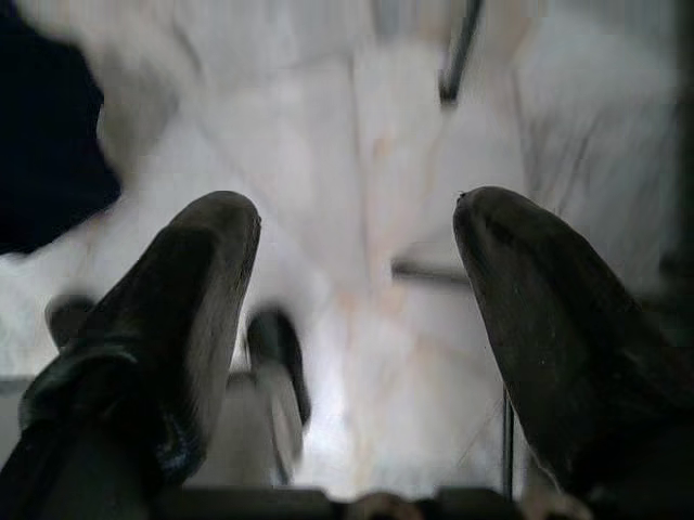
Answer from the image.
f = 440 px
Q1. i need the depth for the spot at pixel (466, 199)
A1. Depth: 9.8 cm.

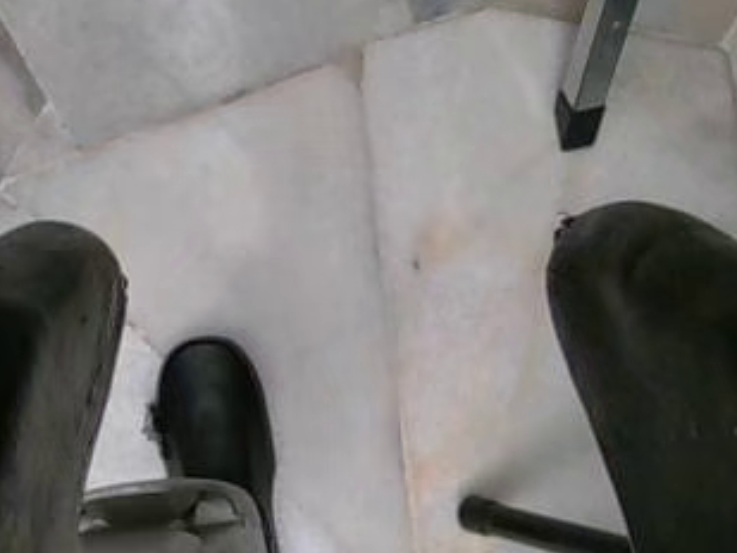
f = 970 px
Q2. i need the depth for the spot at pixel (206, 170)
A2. Depth: 62.7 cm.

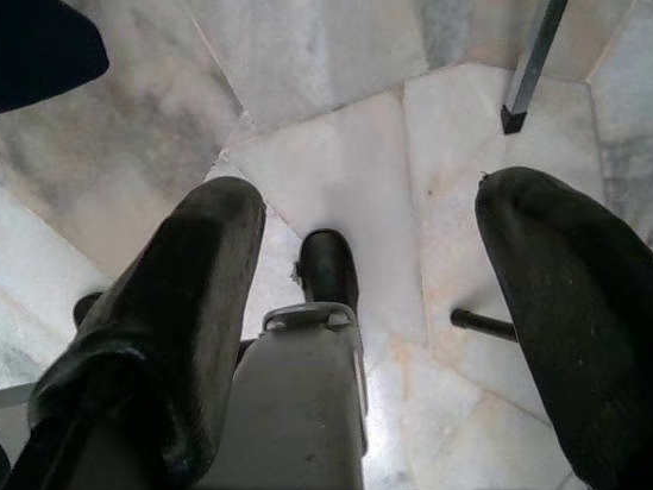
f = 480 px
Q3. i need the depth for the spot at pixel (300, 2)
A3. Depth: 60.4 cm.

